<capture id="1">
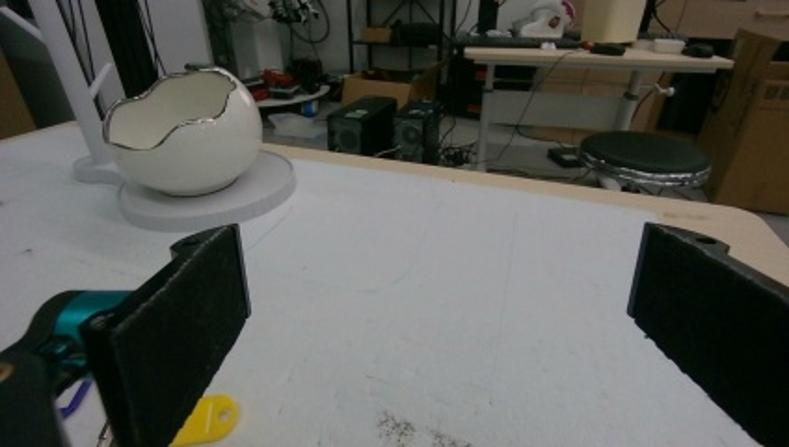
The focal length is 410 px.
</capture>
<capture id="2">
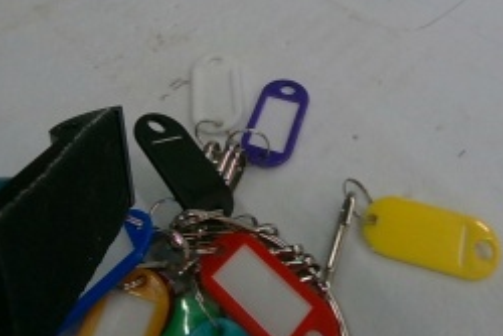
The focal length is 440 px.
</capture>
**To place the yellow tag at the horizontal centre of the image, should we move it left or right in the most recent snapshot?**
left

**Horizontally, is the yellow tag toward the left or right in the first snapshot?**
left

